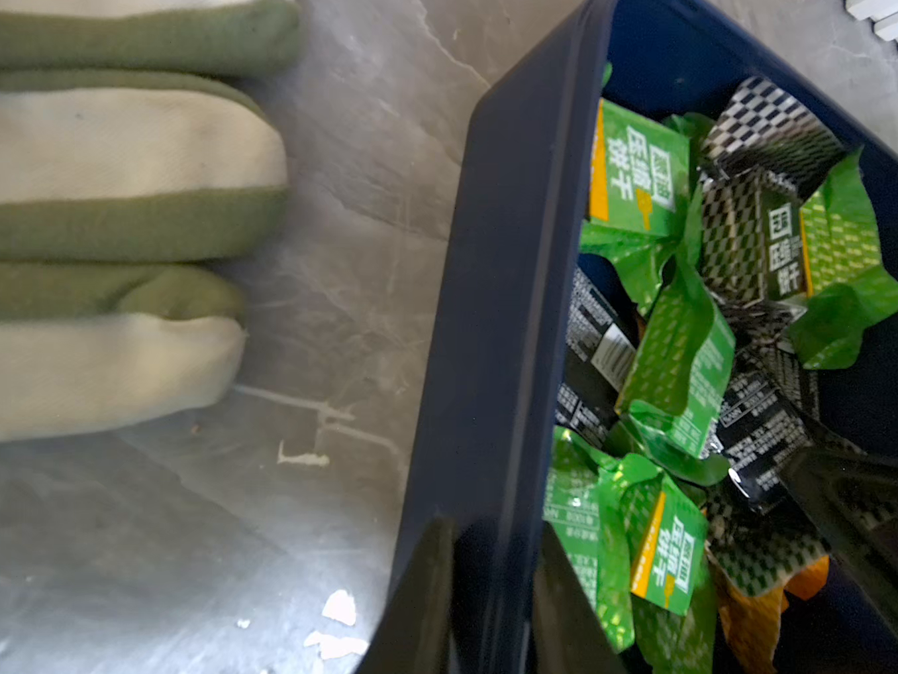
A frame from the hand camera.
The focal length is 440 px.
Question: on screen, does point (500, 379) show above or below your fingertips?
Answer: above

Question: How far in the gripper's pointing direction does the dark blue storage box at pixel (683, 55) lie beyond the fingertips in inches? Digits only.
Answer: 3.1

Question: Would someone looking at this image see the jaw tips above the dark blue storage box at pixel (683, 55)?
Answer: no

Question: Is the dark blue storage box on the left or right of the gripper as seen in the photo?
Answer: right

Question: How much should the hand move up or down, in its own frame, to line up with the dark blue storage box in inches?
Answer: 3.5 up

